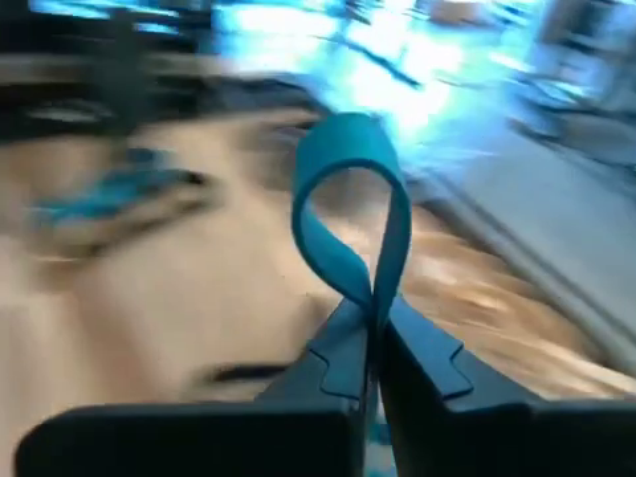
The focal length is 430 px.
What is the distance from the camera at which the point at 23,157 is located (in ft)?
1.455

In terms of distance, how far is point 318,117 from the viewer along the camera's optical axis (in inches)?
23.94

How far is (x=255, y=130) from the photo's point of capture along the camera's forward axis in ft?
1.800

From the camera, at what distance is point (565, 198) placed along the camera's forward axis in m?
2.285

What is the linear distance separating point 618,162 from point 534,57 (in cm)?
135.2

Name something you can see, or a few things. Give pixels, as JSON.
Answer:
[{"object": "blue rubber band", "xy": [354, 199]}]

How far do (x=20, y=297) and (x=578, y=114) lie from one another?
11.557 feet

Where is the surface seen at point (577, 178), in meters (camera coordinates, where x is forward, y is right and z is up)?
(2.477, 1.540, 0.358)

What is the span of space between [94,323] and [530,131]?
313.4 centimetres

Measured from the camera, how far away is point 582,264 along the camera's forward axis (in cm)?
188.5

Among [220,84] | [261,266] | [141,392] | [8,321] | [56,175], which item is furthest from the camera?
[220,84]

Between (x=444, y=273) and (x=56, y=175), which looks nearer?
(x=444, y=273)

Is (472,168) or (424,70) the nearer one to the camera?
(472,168)

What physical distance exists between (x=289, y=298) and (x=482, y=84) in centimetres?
353.6

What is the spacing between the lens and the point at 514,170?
2.425 metres

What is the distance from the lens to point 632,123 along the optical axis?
2803 millimetres

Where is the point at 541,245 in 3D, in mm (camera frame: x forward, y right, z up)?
(1934, 1031, -34)

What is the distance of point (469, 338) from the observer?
0.333 metres
